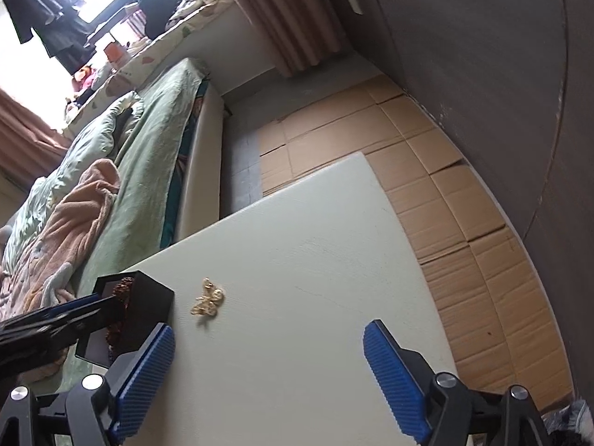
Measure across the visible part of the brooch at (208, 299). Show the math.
Actual size ≈ 3.7 cm
Opposite edges: (202, 316), (215, 284)
Apparent size = √((215 - 202)² + (316 - 284)²) = 35 px
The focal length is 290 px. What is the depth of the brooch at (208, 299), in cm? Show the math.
Distance from the camera = focal length × actual size / apparent size = 290 × 3.7 / 35 = 30.7 cm
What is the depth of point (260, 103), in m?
1.500
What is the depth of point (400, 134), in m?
0.870
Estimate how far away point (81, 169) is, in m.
0.778
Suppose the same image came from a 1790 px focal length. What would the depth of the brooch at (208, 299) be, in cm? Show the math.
Distance from the camera = focal length × actual size / apparent size = 1790 × 3.7 / 35 = 189.2 cm
